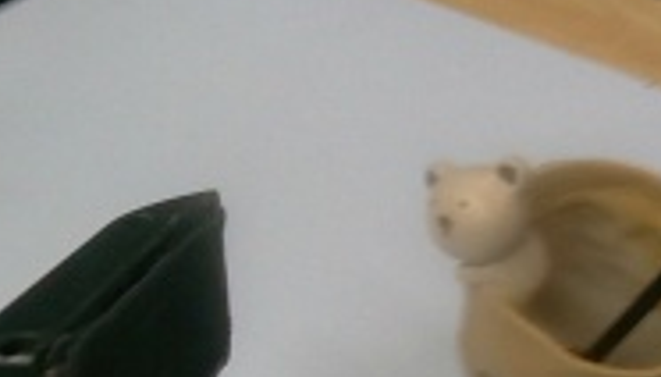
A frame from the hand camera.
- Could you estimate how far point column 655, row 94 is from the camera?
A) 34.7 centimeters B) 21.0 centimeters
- A) 34.7 centimeters
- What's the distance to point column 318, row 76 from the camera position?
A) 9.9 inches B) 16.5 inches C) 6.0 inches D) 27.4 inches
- B) 16.5 inches
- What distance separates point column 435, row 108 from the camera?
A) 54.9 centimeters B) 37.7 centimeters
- B) 37.7 centimeters
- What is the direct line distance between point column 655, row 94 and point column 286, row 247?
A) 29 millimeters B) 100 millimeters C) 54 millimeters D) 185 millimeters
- D) 185 millimeters
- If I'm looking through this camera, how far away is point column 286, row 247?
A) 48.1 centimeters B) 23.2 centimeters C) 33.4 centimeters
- C) 33.4 centimeters
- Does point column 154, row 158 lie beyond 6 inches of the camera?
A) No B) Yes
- B) Yes
